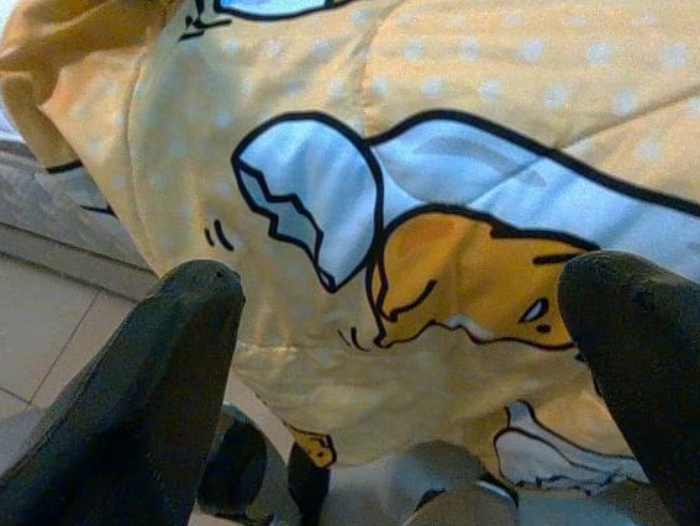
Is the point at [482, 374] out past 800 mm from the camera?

no

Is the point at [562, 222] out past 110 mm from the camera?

yes

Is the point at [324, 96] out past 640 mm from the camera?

no

